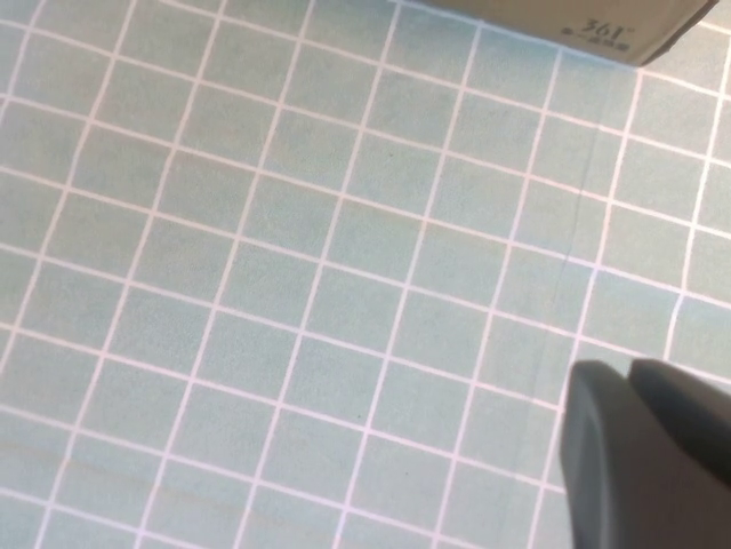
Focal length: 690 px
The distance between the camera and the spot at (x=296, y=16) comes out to 0.406 metres.
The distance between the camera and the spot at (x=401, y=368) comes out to 0.377 metres.
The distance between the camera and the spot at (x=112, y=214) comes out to 0.384 metres.
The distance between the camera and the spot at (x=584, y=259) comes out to 0.389 metres.
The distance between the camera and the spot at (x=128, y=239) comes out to 0.382 metres.
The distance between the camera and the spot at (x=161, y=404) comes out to 0.369 metres.
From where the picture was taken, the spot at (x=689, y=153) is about 0.402 metres away.
